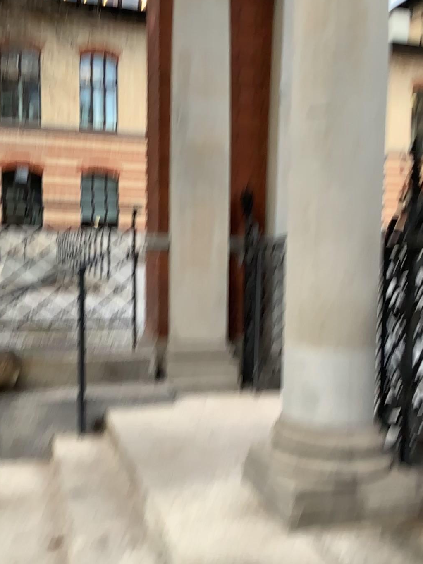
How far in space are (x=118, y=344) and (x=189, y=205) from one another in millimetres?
1101

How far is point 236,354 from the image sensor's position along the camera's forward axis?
16.2 feet

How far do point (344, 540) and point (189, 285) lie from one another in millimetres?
2566

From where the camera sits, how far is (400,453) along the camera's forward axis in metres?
2.84

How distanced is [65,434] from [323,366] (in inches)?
83.1

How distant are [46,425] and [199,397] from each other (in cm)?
99

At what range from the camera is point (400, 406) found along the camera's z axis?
9.17 ft

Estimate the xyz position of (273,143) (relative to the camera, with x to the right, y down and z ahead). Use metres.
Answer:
(0.45, -1.02, 4.85)

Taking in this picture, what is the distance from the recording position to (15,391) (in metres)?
4.29

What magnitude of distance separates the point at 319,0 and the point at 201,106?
7.12 feet

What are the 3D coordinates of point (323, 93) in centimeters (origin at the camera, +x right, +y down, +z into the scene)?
(42, -71, 249)

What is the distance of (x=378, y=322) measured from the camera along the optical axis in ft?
9.04

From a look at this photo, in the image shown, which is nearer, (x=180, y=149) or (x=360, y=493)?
(x=360, y=493)

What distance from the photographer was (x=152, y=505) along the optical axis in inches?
105

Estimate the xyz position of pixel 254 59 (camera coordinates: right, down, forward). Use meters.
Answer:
(0.32, -1.64, 4.90)

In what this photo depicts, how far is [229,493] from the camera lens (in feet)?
8.97

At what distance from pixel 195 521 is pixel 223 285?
2.47 m

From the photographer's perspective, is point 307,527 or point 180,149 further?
point 180,149

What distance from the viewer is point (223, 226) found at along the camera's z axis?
4746 millimetres

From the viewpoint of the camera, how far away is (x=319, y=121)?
2498 mm
